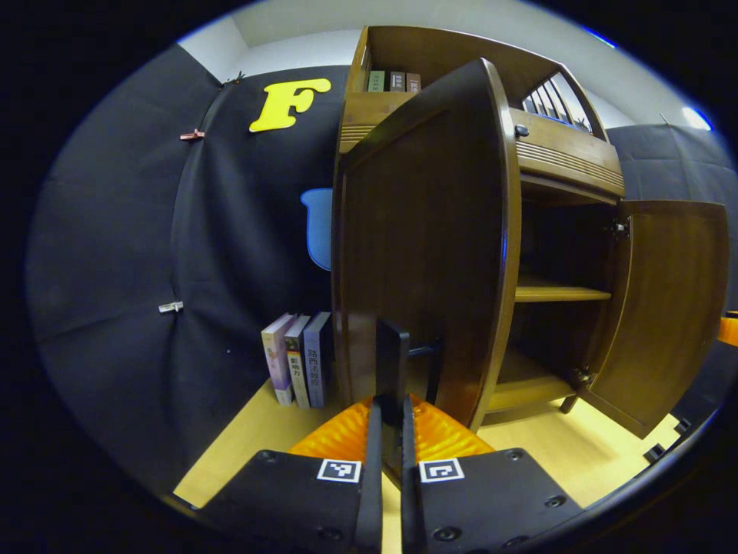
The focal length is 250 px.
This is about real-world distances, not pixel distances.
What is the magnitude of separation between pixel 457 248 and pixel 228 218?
868mm

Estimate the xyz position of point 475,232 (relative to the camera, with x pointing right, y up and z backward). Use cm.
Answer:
(5.1, 2.5, -10.9)

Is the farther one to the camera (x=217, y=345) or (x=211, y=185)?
(x=217, y=345)

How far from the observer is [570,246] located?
475 millimetres

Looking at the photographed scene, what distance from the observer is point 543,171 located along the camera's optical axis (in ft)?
0.96

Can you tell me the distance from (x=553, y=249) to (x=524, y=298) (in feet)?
1.20

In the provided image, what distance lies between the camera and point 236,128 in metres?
0.69

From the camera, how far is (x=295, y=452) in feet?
0.22

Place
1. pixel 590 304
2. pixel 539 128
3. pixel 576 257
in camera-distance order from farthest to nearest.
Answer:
pixel 576 257 → pixel 590 304 → pixel 539 128

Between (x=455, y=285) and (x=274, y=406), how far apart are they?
64.2 cm

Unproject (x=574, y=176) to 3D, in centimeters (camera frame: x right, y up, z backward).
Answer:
(35.4, 20.6, -28.3)

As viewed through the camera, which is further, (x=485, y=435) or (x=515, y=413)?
(x=515, y=413)

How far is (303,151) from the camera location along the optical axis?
738mm

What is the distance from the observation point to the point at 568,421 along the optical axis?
0.35m

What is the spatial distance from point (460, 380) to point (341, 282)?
26.5 centimetres

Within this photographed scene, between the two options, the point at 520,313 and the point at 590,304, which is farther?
the point at 520,313

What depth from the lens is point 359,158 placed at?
0.27 meters

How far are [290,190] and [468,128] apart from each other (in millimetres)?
770

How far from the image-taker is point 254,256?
0.79 m

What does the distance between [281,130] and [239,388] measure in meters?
1.18

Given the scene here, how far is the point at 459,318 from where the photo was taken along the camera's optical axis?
122 mm

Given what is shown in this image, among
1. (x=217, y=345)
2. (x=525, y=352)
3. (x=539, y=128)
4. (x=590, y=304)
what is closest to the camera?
(x=539, y=128)

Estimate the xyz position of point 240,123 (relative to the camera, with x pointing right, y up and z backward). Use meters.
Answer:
(-0.526, 0.683, -0.690)
